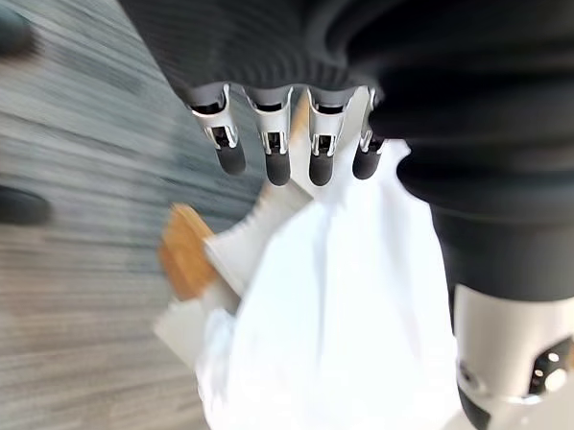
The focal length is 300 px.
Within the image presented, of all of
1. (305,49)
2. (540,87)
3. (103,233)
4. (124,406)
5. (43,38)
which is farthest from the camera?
(124,406)

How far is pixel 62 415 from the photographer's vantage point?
721mm

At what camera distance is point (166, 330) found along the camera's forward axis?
502mm

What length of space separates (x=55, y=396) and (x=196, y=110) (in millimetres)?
889

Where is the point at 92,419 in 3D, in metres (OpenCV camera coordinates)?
(-0.511, 0.540, 0.777)

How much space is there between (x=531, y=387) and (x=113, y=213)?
665 millimetres

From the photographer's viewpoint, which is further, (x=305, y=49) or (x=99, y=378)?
(x=99, y=378)

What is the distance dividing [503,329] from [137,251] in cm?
70.1

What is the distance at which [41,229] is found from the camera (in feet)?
1.80

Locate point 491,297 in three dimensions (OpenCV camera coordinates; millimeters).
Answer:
(41, 16, 58)

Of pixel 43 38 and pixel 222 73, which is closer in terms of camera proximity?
pixel 222 73

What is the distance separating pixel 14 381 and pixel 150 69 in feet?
2.27

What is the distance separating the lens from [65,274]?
598 millimetres

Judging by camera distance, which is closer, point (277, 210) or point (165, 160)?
point (277, 210)

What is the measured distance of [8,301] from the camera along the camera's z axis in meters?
0.56

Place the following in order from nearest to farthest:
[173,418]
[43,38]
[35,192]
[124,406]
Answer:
[43,38], [35,192], [124,406], [173,418]

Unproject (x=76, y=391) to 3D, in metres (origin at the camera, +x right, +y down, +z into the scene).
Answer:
(-0.505, 0.424, 0.715)

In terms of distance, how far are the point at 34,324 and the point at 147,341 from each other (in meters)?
0.24

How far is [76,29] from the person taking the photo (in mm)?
472

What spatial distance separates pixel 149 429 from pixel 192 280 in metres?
0.73

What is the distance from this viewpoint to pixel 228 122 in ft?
0.45

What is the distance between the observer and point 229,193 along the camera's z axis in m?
0.71

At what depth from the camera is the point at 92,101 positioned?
0.51 meters
